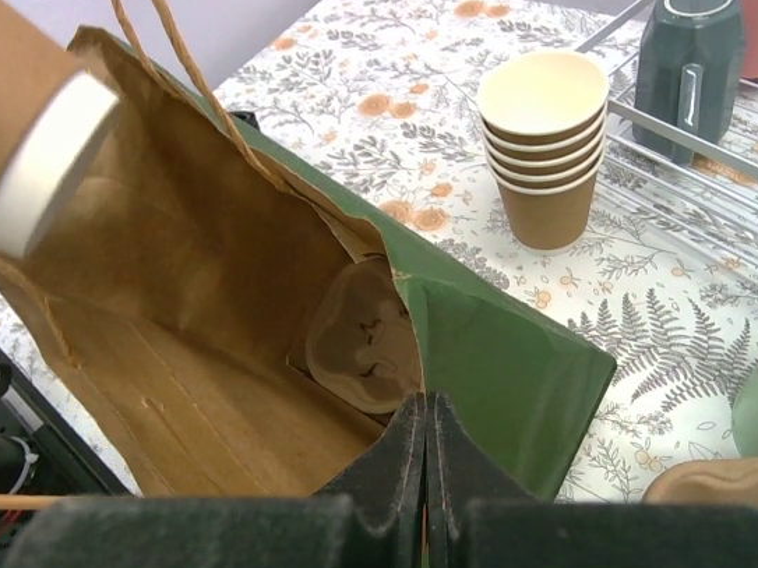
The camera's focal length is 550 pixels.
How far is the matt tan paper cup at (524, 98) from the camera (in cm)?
36.4
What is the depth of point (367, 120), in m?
0.626
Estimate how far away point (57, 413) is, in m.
0.499
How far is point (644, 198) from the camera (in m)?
0.485
